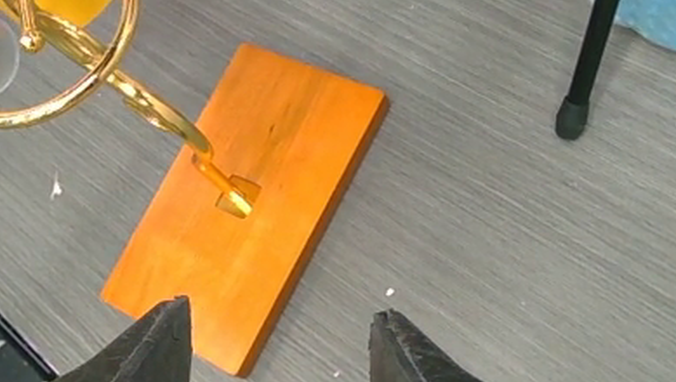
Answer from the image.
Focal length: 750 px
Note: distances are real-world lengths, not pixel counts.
> How far apart, point to point, are the point at column 656, row 2 and the point at column 553, row 290? No need to be exact.
Approx. 18 cm
> I'd like to know the distance between the point at column 202, row 233 and the point at column 605, row 190. No need to be exact.
Approx. 26 cm
> Which of the point at column 656, row 2 and the point at column 428, row 368 is at the front, depth-wise?
The point at column 428, row 368
> Measure the point at column 428, row 368 to the point at column 207, row 124, straight line. No need to be exact.
Approx. 45 cm
> So how far away from us is the point at column 207, row 124 in this picture? No need to be exact.
Approx. 54 cm
> What's the depth of the point at column 553, row 290 in this frame? No need to be exact.
Approx. 46 cm
> Work out how far the point at column 468, row 73 is from the camera's viewpoint. No need to be exact.
Approx. 52 cm
> What's the depth of the point at column 605, row 190 in this frame? No need to be exact.
Approx. 47 cm
